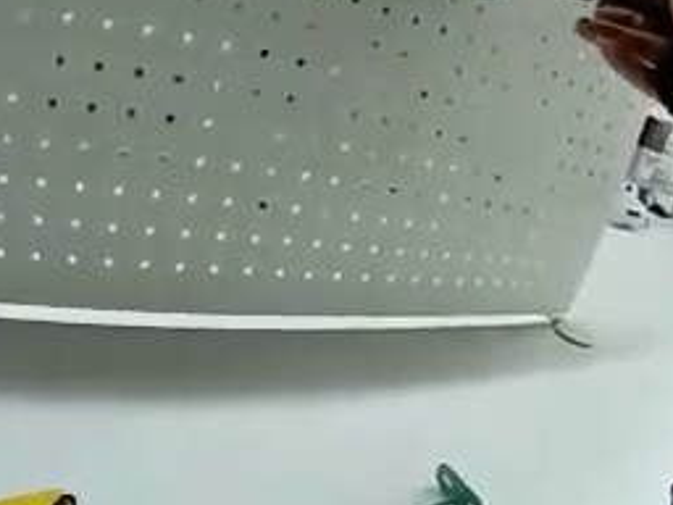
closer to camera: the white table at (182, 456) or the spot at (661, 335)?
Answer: the white table at (182, 456)
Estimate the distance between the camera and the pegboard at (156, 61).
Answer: roughly 0.315 m
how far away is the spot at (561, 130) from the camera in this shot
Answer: roughly 0.479 m
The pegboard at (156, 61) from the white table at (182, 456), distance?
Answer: roughly 0.231 m
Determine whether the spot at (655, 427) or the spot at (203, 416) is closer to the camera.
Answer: the spot at (203, 416)
